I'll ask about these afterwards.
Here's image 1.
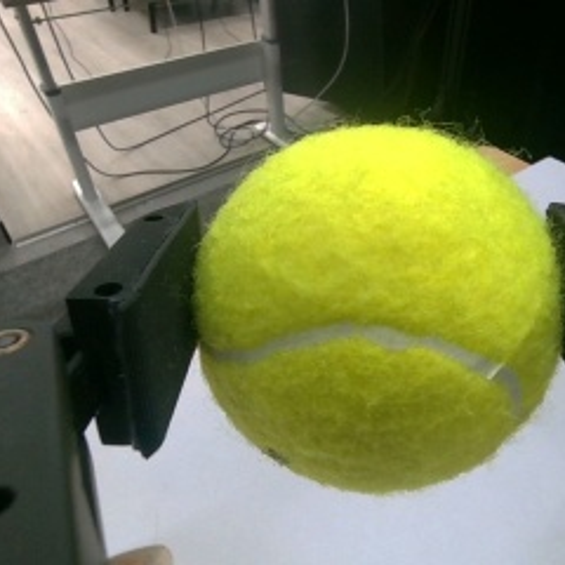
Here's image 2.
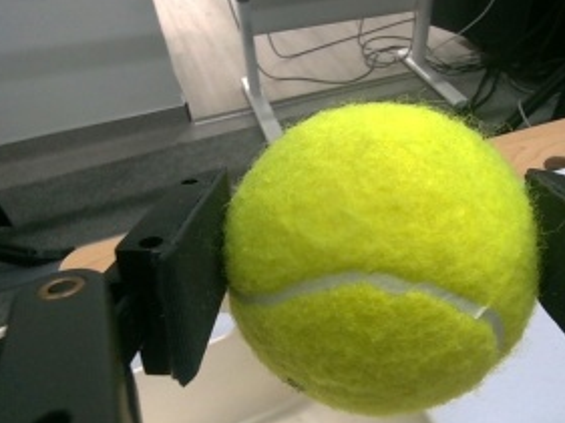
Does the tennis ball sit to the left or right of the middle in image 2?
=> Right
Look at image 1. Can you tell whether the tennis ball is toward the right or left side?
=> Right
